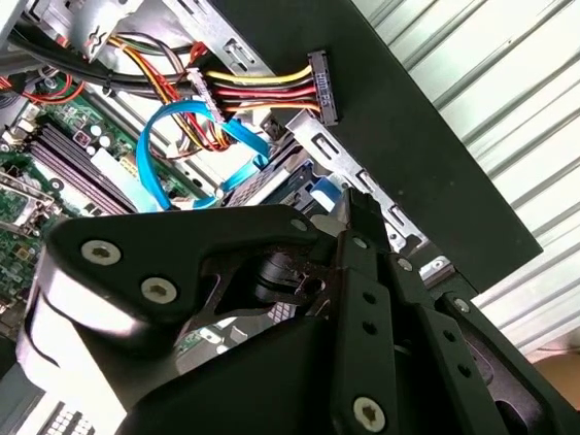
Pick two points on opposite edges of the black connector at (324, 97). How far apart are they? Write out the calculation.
Real size ≈ 2.4 cm
Edge pixels: (316, 52), (330, 125)
Size in the image = √((330 − 316)² + (125 − 52)²) = 74 px
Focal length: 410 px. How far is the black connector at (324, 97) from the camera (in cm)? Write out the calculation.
Distance = focal length × real size ÷ size in the image = 410 × 2.4 ÷ 74 = 13.3 cm
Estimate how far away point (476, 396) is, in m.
0.08
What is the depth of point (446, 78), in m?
0.31
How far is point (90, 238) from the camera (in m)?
0.07
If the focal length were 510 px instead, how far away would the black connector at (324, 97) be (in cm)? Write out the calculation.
Distance = focal length × real size ÷ size in the image = 510 × 2.4 ÷ 74 = 16.5 cm
